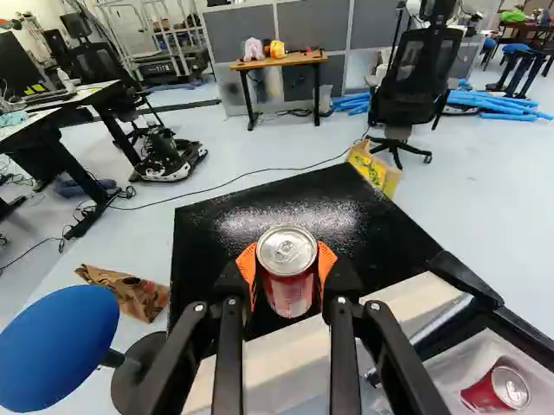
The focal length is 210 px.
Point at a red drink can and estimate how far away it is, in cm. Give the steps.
Pixel: (287, 248)
Opposite edges: (265, 271), (313, 271)
Size in the image = 313 - 265 = 48 px
True size ≈ 4.1 cm
Depth = focal length * true size / size in the image = 210 * 4.1 / 48 = 17.9 cm
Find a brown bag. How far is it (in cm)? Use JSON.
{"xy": [141, 297], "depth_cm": 98.1}
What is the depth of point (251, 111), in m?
2.717
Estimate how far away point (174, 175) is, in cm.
193.0
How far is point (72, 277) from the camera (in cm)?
132.6
